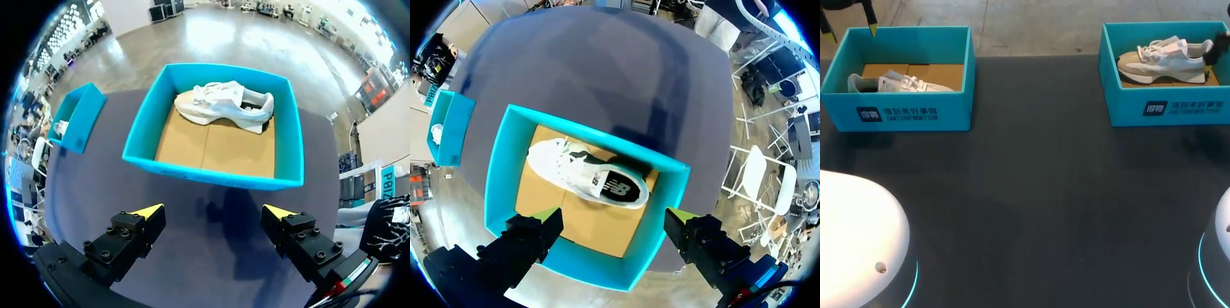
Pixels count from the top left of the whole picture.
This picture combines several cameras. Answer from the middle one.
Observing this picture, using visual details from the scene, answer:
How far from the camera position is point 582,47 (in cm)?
38.2

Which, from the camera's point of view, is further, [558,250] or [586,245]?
[586,245]

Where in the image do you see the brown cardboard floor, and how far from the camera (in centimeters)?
[595,227], 34.1 centimeters

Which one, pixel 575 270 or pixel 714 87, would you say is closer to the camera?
pixel 575 270

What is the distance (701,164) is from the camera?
1.192 ft

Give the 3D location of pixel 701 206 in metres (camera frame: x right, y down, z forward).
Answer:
(0.262, 0.158, 0.355)

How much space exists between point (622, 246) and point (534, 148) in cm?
34.4

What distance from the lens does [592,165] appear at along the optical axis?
0.850 ft

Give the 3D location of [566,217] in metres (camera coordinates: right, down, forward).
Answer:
(-0.130, 0.171, 0.340)

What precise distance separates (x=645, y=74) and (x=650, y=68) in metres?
0.030

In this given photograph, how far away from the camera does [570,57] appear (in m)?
0.379

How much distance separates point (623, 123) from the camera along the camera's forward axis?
1.199ft

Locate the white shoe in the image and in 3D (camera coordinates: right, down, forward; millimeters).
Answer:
[582,173], at (-59, 35, 255)

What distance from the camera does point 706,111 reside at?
376mm

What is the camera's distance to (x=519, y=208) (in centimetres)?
33.6

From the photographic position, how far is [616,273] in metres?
0.254

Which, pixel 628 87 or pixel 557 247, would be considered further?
pixel 628 87

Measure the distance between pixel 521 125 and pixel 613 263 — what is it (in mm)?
422

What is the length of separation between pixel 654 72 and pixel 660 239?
44.1 centimetres
